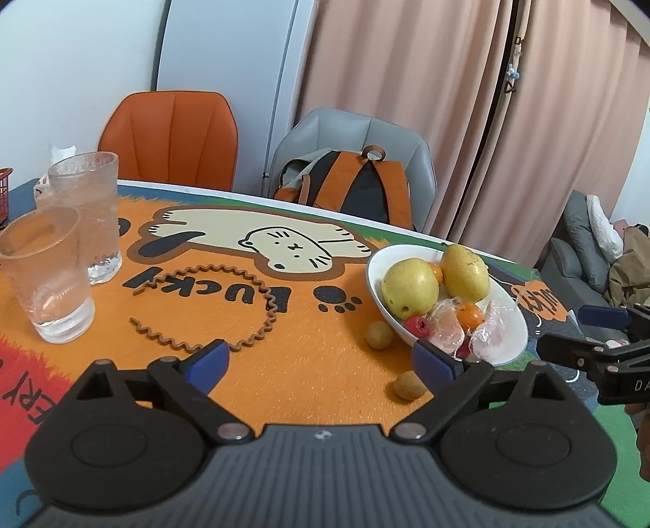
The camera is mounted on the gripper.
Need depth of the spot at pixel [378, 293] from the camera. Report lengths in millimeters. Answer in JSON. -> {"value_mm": 300}
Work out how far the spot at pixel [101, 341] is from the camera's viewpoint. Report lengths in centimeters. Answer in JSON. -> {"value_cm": 20.7}
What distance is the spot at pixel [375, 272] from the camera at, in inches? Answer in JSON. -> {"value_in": 12.7}
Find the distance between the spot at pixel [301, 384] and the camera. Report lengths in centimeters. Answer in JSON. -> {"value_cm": 23.1}
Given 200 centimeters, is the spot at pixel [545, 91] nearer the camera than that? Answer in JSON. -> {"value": true}
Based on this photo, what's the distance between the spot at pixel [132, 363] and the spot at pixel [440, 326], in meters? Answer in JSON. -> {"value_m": 0.276}
